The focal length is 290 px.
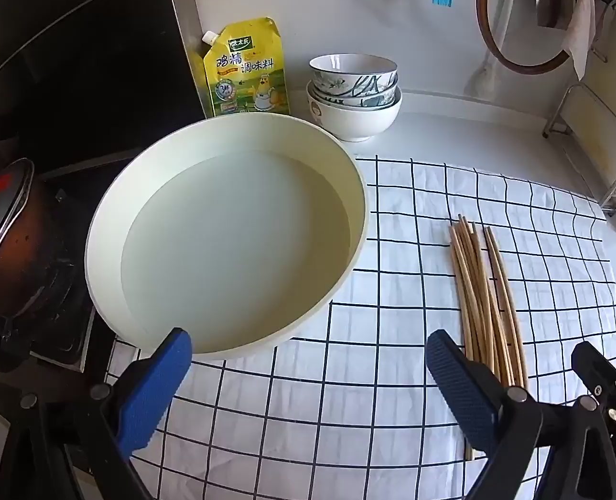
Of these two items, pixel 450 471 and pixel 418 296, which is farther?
pixel 418 296

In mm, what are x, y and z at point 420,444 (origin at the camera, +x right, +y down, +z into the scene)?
(101, 174, 206)

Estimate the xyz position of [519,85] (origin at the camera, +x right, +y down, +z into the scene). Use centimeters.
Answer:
(39.6, -30.9, 37.6)

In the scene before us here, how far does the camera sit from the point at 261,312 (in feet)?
0.843

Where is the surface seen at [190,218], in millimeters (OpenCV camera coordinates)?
(-134, -37, 317)

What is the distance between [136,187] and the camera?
12.42 inches

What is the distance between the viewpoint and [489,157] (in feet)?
1.313

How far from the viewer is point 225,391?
24.2 centimetres

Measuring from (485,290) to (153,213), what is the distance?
39.4 centimetres

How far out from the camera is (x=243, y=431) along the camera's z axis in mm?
221

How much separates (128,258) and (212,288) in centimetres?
12.1

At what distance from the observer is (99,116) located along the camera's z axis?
1.189 ft

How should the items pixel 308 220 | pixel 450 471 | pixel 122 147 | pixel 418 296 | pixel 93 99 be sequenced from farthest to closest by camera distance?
pixel 122 147, pixel 93 99, pixel 308 220, pixel 418 296, pixel 450 471

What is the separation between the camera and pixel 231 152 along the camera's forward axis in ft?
1.201

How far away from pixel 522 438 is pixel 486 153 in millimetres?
483

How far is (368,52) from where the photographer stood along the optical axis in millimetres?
378

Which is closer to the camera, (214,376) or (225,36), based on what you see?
(214,376)

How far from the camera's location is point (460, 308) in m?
0.271

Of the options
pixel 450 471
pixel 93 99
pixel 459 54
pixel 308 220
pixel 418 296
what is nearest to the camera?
pixel 450 471

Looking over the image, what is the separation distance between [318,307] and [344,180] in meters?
0.155

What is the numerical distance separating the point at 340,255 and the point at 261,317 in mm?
96

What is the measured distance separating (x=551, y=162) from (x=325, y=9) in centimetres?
48.7
